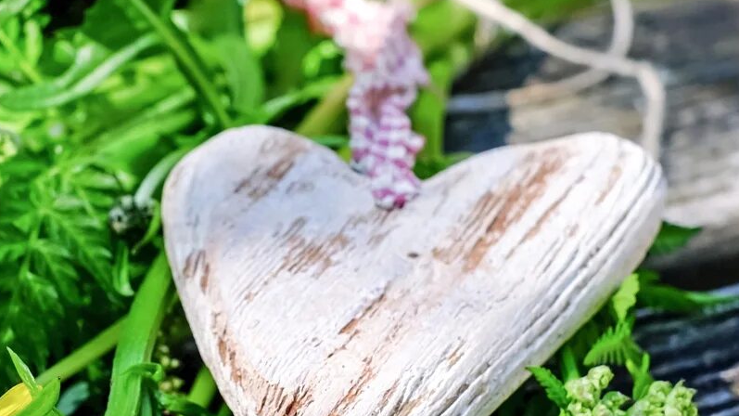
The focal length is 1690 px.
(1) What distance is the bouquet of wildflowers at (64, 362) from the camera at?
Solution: 26.5 centimetres.
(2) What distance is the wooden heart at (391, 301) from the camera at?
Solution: 25.0 centimetres.
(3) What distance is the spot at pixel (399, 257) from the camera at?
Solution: 25.7 centimetres.
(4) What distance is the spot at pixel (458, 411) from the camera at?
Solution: 24.2 centimetres.
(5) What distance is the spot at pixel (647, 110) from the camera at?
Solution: 36.0 centimetres.
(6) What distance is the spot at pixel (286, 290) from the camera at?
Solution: 25.0 centimetres.
